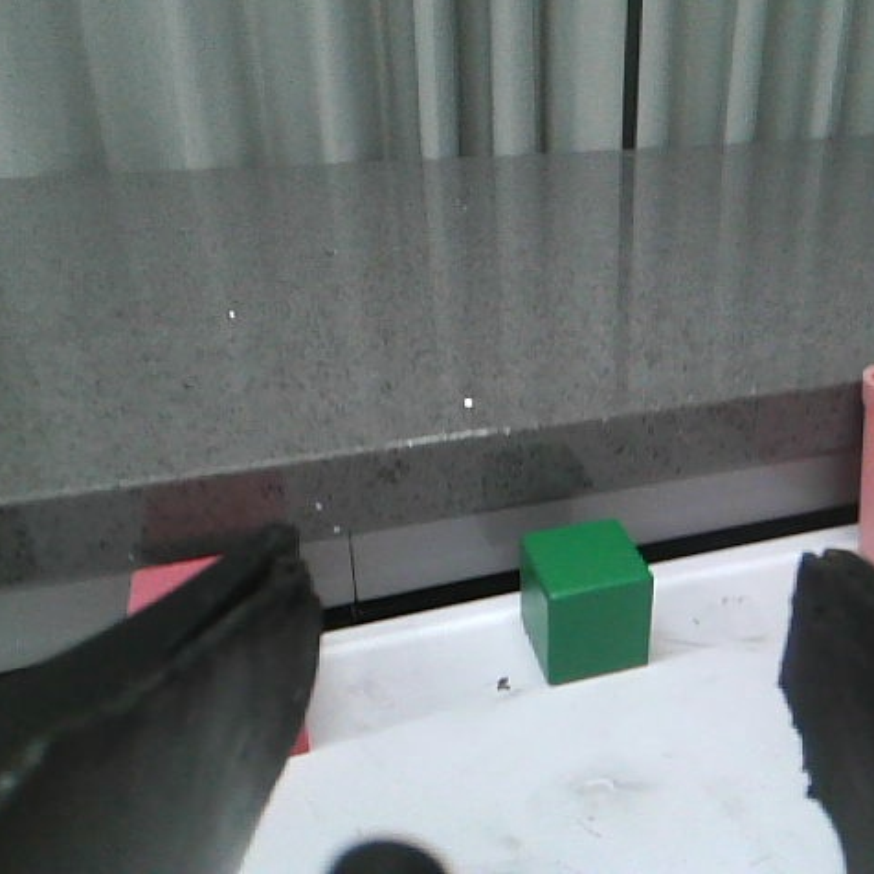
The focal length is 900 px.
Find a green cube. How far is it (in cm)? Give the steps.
Pixel: (586, 601)
Edge pixels: (574, 526), (601, 674)
Span in pixels = √((601 − 574)² + (674 − 526)²) = 150 px
Physical span ≈ 6.6 cm
Distance from the camera = focal length × physical span ÷ span in pixels = 900 × 6.6 ÷ 150 = 39.6 cm
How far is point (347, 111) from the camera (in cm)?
93.0
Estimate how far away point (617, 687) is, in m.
0.395
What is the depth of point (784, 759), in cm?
36.1
